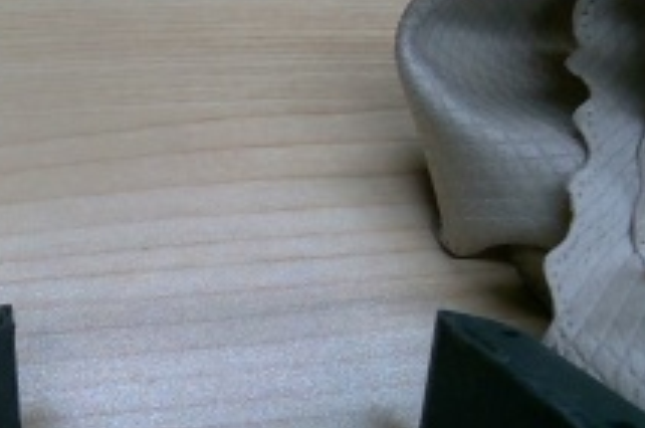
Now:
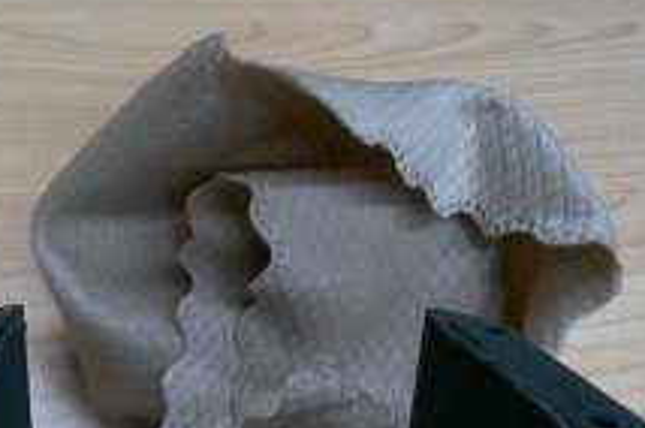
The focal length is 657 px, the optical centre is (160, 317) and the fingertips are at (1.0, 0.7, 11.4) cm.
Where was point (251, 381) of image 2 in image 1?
out of view
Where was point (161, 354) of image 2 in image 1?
[554, 166]
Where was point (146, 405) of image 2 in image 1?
[525, 225]
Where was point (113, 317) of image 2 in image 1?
[492, 127]
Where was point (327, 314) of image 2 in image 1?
out of view
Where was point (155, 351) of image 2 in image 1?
[546, 162]
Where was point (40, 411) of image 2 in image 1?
[378, 243]
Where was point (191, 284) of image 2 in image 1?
[588, 92]
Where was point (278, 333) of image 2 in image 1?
out of view
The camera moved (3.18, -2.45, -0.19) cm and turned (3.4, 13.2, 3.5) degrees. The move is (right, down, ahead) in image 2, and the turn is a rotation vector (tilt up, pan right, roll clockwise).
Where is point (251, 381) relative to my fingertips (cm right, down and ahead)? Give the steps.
In image 1: out of view, so can't triangulate
Depth: about 10.7 cm
Right of the camera = (x - centre x) * depth / focal length = (251 - 160) * 10.7 / 657 = 1.5 cm
Down from the camera = (y - centre y) * depth / focal length = (381 - 317) * 10.7 / 657 = 1.0 cm
From the fingertips = (right, down, depth) - fingertips = (1.5, 1.0, 10.7) - (1.0, 0.7, 11.4) = (0.5, 0.3, -0.7) cm
Between the fingers? yes
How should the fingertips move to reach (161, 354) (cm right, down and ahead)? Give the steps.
In image 1: (554, 166)
Lens distortion: small
Corrected for the turn = (554, 166) rotated by (-3.4, -13.2, -3.5) degrees = (360, 203)
Shift in x = 360 - 161 = 199 px
Pixels from centre = 360 - 160 = 200 px
Depth = (focal length * move right - pixels from centre * move ahead) / shift = (657 * 3.18 - 200 * (-0.19)) / 199 = (2089.26 - (-38)) / 199 = 2127.26 / 199 = 10.7 cm
Right of the camera = (x - centre x) * depth / focal length = (161 - 160) * 10.7 / 657 = 0.0 cm
Down from the camera = (y - centre y) * depth / focal length = (354 - 317) * 10.7 / 657 = 0.6 cm
From the fingertips = (right, down, depth) - fingertips = (0.0, 0.6, 10.7) - (1.0, 0.7, 11.4) = (-1.0, -0.1, -0.7) cm
Between the fingers? yes
